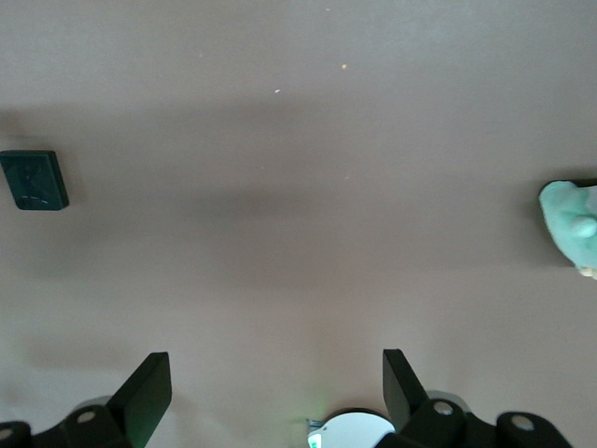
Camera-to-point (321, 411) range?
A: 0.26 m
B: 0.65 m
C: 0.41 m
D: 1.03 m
B: 0.65 m
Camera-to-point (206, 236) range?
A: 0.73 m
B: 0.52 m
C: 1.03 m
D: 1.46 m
B: 0.52 m
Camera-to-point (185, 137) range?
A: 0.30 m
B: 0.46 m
B: 0.46 m
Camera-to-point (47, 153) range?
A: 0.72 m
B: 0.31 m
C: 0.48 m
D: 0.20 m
C: 0.48 m
